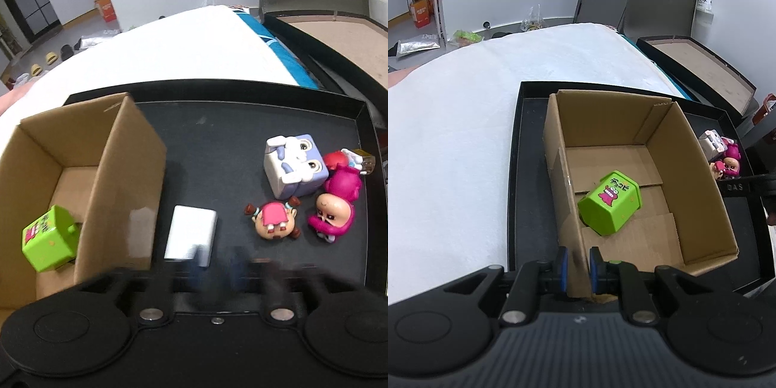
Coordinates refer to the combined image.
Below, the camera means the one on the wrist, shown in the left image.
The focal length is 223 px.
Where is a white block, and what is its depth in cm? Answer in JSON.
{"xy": [191, 235], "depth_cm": 18.0}
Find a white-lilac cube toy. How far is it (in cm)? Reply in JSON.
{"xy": [295, 164], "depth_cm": 17.2}
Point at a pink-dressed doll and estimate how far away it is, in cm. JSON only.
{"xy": [275, 220], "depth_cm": 15.6}
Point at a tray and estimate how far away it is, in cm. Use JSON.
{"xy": [372, 208], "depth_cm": 17.9}
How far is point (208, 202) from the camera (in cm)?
20.9
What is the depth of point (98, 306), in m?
0.055
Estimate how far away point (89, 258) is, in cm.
10.3
